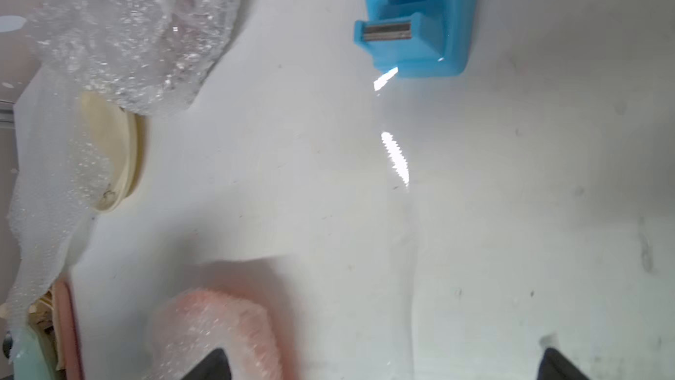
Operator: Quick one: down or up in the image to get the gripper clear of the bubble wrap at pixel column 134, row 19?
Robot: Down
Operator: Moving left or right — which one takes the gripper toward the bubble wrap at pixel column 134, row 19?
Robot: Left
